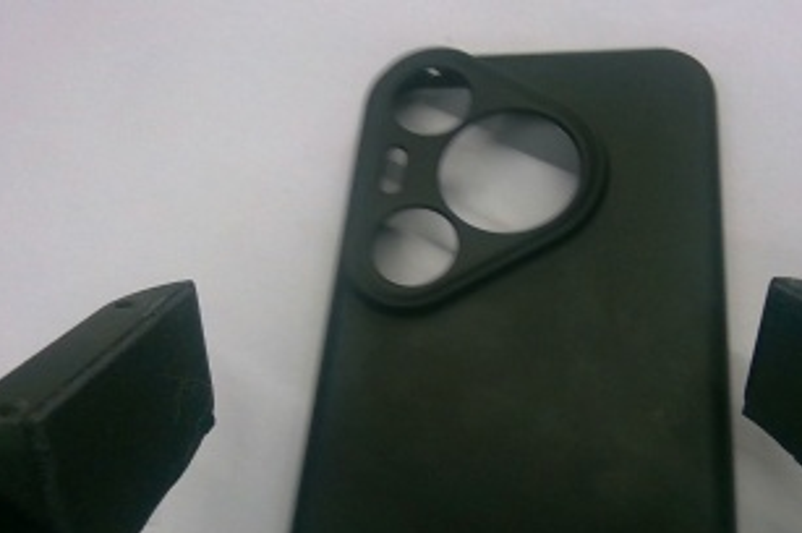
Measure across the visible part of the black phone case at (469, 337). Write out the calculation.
Real size ≈ 7.5 cm
Edges: (327, 337), (724, 337)
Size in the image = 724 − 327 = 397 px
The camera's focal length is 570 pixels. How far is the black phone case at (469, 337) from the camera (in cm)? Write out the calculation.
Distance from the camera = focal length × real size ÷ size in the image = 570 × 7.5 ÷ 397 = 10.8 cm
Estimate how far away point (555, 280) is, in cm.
11.0
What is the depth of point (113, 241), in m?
0.14
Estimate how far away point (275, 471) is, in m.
0.12
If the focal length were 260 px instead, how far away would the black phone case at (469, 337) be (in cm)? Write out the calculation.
Distance from the camera = focal length × real size ÷ size in the image = 260 × 7.5 ÷ 397 = 4.9 cm
